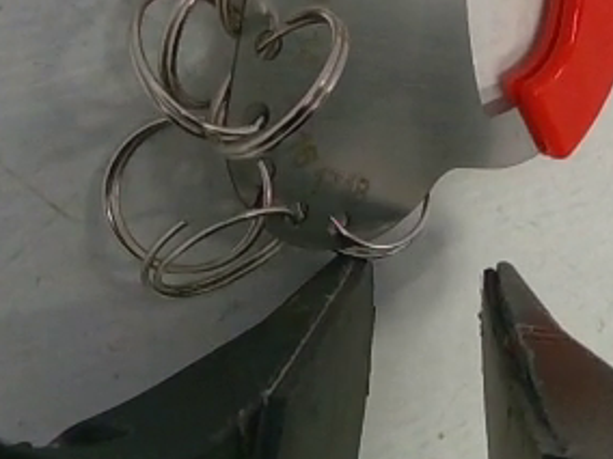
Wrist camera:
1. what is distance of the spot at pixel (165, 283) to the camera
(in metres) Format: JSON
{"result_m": 0.134}
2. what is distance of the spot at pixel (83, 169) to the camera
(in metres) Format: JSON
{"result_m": 0.123}
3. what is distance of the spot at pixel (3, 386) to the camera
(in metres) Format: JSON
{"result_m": 0.130}
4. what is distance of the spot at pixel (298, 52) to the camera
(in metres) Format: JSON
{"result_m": 0.126}
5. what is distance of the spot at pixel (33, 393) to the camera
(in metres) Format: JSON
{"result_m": 0.133}
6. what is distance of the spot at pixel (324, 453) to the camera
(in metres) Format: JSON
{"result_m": 0.108}
